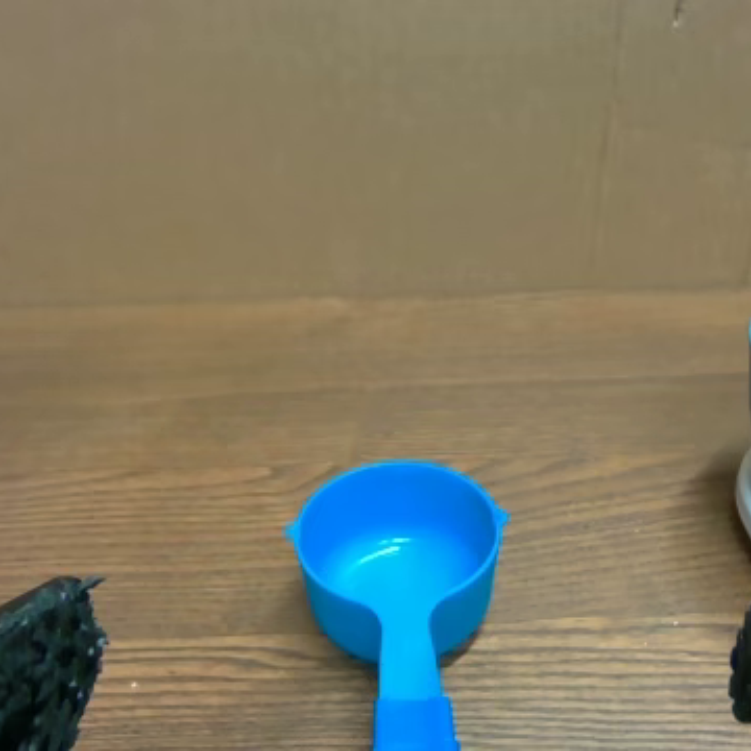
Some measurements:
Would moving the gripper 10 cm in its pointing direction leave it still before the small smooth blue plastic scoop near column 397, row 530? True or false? True.
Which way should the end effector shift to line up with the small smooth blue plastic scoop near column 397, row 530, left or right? Left.
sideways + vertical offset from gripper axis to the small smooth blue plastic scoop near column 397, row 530 1.6 cm to the left, 14.1 cm down.
